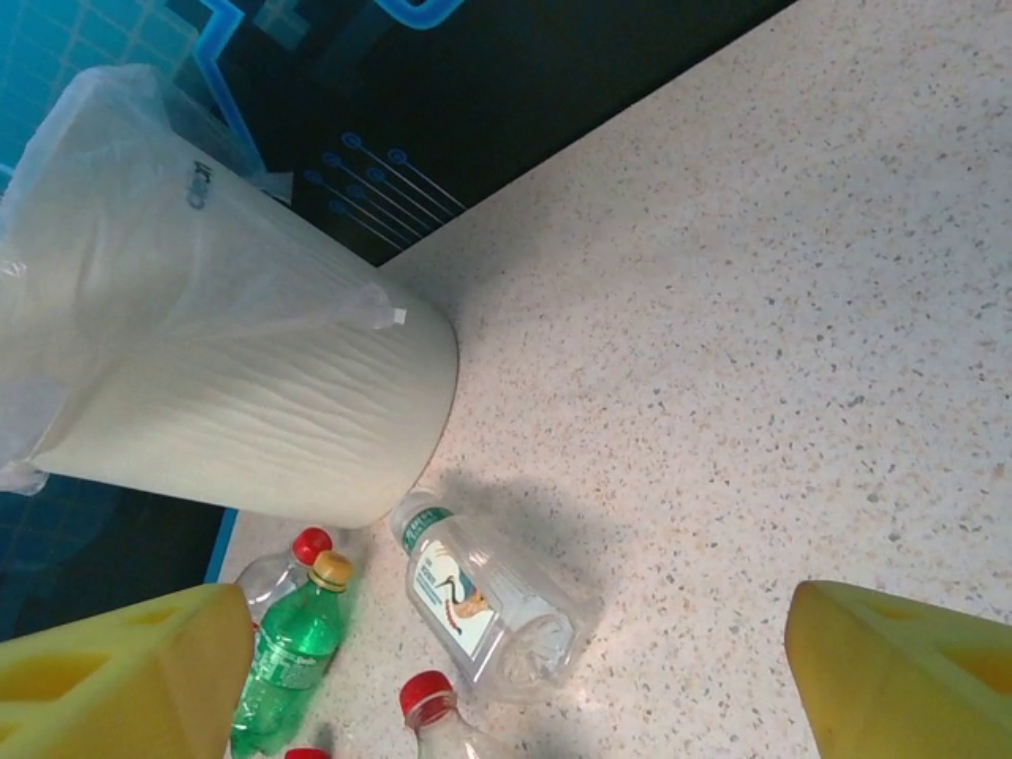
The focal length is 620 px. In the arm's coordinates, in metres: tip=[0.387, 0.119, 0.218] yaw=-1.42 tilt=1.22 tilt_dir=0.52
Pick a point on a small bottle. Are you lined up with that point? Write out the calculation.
Small bottle: pixel (494, 604)
Where the gripper would land if it went straight down: (933, 724)
Offset right in the image ≈ -0.159 m
Offset up in the image ≈ 0.061 m
Image right, in the arm's axes = (cos(yaw), sin(yaw)) = (cos(-1.42), sin(-1.42)) = (0.150, -0.989)
Image up, in the arm's axes = (-sin(yaw), cos(yaw)) = (0.989, 0.150)
Move = offset right · image right + offset up · image up = -0.159 · (0.150, -0.989) + 0.061 · (0.989, 0.150) = (0.036, 0.166) m
Goal = tip + move = (0.387, 0.119) + (0.036, 0.166) = (0.423, 0.285) m
Distance to move = √(0.036² + 0.166²) = 0.170 m
Lined up (within 0.02 m)? 0.170 ≥ 0.02, so no
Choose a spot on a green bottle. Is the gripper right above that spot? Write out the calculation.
Green bottle: pixel (304, 625)
Where the gripper would land if it went straight down: (933, 724)
Offset right in the image ≈ -0.387 m
Offset up in the image ≈ 0.092 m
Image right, in the arm's axes = (cos(yaw), sin(yaw)) = (cos(-1.42), sin(-1.42)) = (0.150, -0.989)
Image up, in the arm's axes = (-sin(yaw), cos(yaw)) = (0.989, 0.150)
Move = offset right · image right + offset up · image up = -0.387 · (0.150, -0.989) + 0.092 · (0.989, 0.150) = (0.033, 0.397) m
Goal = tip + move = (0.387, 0.119) + (0.033, 0.397) = (0.420, 0.516) m
Distance to move = √(0.033² + 0.397²) = 0.398 m
Lined up (within 0.02 m)? 0.398 ≥ 0.02, so no
